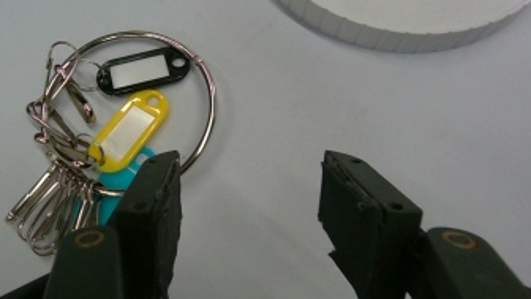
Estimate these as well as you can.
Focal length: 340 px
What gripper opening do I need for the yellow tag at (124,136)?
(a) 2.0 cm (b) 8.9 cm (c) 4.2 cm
(a)
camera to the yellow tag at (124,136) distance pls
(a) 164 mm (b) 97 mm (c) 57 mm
(a)
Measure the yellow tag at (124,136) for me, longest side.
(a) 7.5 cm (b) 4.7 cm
(b)
